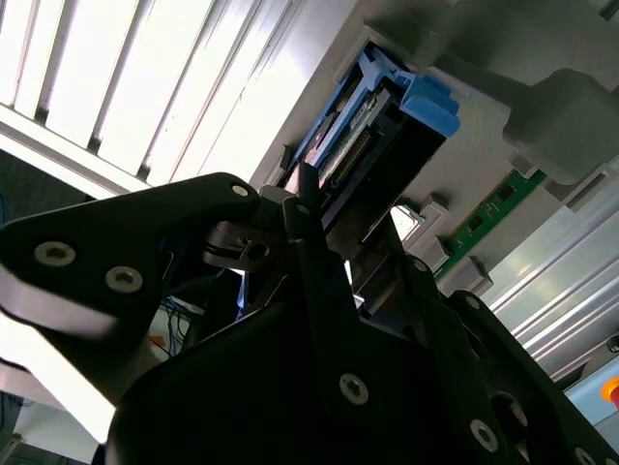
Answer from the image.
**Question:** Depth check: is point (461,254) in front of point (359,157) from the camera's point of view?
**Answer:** No

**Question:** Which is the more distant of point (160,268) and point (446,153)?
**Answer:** Point (446,153)

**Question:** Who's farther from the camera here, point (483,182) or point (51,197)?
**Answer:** Point (51,197)

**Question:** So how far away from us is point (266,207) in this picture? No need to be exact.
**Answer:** 0.12 meters

